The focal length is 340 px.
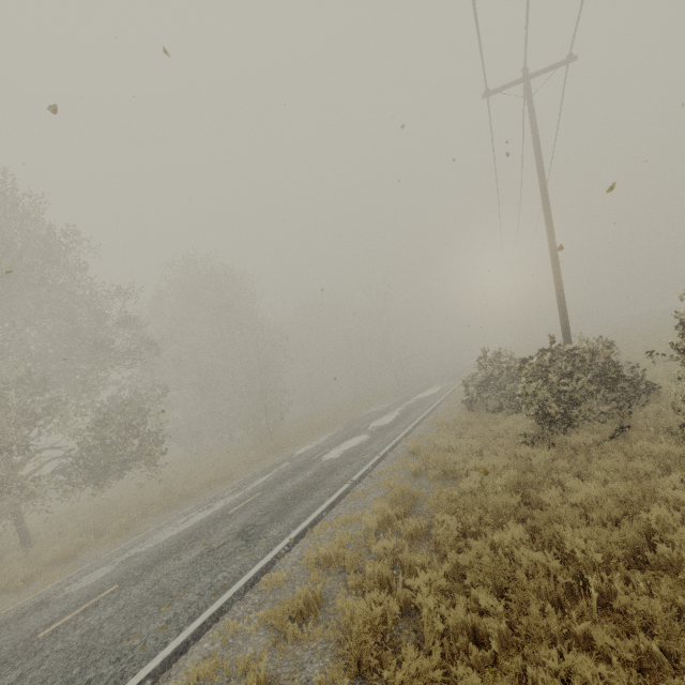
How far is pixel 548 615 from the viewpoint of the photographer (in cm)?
402

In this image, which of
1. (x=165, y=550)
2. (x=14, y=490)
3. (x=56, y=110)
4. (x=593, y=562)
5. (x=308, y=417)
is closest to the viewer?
(x=56, y=110)

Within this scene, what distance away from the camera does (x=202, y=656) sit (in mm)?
5270

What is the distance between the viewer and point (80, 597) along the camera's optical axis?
8062 millimetres

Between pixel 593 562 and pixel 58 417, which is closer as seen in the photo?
pixel 593 562

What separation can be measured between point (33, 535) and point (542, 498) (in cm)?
2115

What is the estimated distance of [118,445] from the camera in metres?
14.9

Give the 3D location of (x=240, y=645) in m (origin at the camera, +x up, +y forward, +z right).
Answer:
(-4.69, 5.29, -1.58)

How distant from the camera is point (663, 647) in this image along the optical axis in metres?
3.51

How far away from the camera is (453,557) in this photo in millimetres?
5773

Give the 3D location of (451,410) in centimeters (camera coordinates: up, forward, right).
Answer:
(-370, 1864, 591)

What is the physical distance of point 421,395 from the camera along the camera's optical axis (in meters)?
27.1

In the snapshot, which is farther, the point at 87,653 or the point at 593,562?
the point at 87,653

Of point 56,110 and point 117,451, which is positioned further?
point 117,451

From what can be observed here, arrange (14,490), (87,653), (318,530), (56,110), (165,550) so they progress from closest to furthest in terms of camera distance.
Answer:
(56,110), (87,653), (318,530), (165,550), (14,490)

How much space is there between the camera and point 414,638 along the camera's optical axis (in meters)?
4.60

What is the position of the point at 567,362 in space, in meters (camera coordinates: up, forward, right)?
(-0.55, 9.48, 6.24)

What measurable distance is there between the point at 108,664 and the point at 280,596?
275 cm

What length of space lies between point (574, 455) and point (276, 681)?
7.80m

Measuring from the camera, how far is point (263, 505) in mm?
10945

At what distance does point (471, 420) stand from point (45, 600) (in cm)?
1430

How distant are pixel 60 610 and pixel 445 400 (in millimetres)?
19745

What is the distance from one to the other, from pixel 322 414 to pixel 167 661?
99.3 feet
